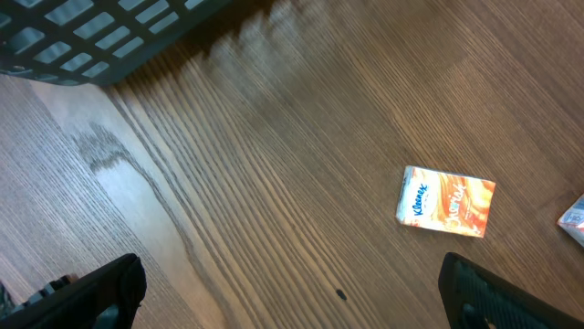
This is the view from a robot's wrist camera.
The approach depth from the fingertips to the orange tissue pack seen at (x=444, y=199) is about 14.6 centimetres.
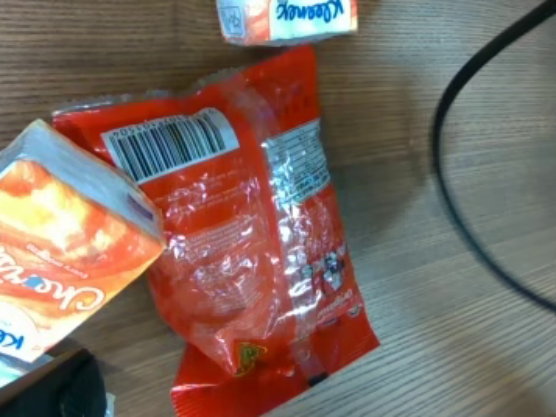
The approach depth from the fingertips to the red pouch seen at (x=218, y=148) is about 10.8 centimetres.
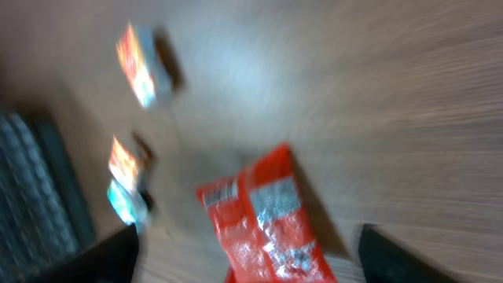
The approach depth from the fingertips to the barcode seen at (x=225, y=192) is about 12.9 centimetres.
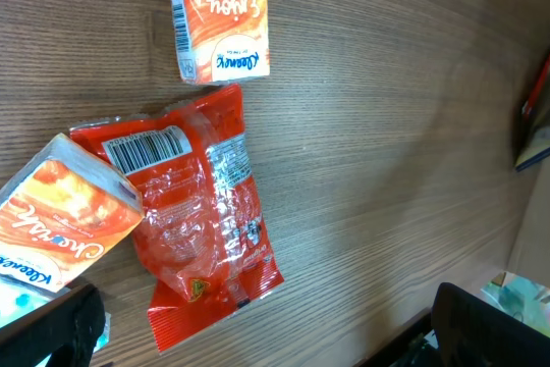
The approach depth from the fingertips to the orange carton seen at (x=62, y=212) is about 6.0 centimetres.
